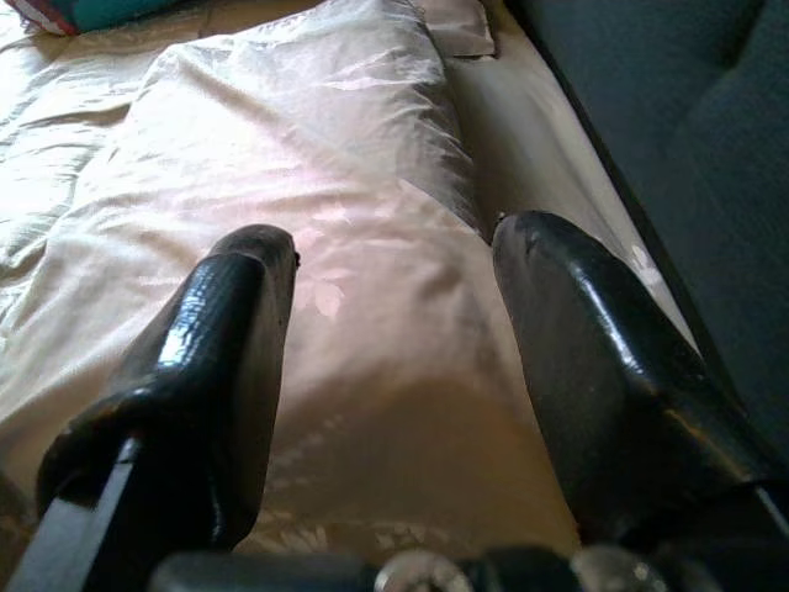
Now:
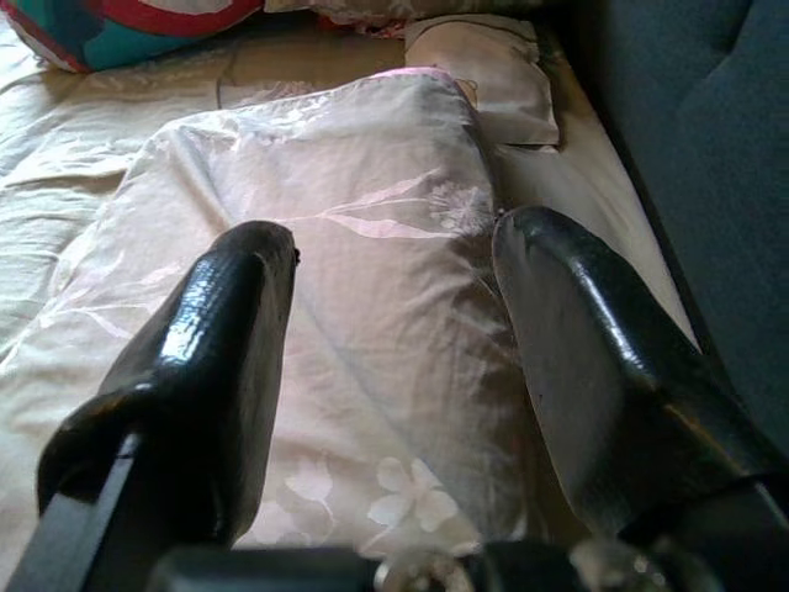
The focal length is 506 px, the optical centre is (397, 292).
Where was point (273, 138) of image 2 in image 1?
[264, 45]
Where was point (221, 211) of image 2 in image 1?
[232, 90]
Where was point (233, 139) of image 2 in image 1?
[230, 51]
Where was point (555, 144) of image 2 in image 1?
[492, 54]
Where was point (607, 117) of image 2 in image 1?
[532, 30]
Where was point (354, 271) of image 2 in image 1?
[343, 109]
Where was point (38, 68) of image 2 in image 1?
[27, 34]
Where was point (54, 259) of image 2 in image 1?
[75, 176]
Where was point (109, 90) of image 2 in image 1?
[99, 46]
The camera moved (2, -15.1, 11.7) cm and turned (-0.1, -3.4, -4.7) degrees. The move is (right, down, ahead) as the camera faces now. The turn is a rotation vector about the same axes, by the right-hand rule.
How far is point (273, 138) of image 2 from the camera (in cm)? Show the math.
Same point in image 1: (264, 45)
Lens distortion: small
Without the rotation = (264, 45) rotated by (0.1, 3.4, 4.7) degrees = (316, 38)
Shift in y = 38 - 138 = -100 px
Pixels from centre = 38 - 292 = -254 px
Depth = (focal length * move down - pixels from centre * move ahead) / shift = (506 * (-15.1) - (-254) * 11.7) / (-100) = (-7640.6 - (-2971.8)) / (-100) = -4668.8 / (-100) = 46.7 cm
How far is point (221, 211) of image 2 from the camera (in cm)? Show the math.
Same point in image 1: (232, 90)
Lens distortion: small
Without the rotation = (232, 90) rotated by (0.1, 3.4, 4.7) degrees = (281, 81)
Shift in y = 81 - 211 = -130 px
Pixels from centre = 81 - 292 = -211 px
Depth = (focal length * move down - pixels from centre * move ahead) / shift = (506 * (-15.1) - (-211) * 11.7) / (-130) = (-7640.6 - (-2468.7)) / (-130) = -5171.9 / (-130) = 39.8 cm
